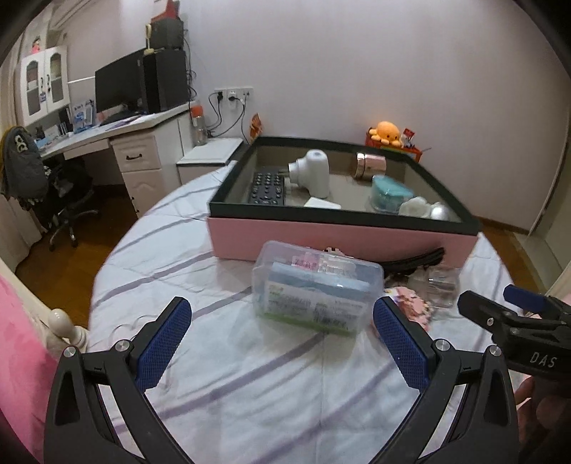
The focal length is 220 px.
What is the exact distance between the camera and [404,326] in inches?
3.00

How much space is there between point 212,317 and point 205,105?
1.445 meters

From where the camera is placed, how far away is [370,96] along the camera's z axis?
1085mm

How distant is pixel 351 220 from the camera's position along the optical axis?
0.172m

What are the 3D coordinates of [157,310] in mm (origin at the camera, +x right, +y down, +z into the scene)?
(-108, 67, 164)

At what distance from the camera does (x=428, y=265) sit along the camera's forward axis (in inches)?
7.12

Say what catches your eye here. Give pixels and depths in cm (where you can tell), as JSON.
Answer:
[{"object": "monitor", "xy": [118, 89], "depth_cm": 93.3}, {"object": "pink brick toy", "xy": [410, 303], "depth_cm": 15.6}, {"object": "office chair", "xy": [61, 193]}, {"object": "clear plastic case", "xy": [316, 293]}, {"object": "clear crinkled container", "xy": [443, 286]}]

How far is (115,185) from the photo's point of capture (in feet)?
5.449

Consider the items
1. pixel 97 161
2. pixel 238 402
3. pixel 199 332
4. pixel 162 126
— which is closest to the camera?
pixel 238 402

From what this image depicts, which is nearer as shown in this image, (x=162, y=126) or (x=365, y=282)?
(x=365, y=282)

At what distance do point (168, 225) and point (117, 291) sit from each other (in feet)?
0.354

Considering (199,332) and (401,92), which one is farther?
(401,92)

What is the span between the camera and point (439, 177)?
53.30 inches

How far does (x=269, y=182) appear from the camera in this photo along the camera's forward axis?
290 mm

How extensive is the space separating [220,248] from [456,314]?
0.830 ft

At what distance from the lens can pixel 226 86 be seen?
112.1 cm

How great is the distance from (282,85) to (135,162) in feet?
3.109

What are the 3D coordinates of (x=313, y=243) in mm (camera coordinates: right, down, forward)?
(29, 7, 188)
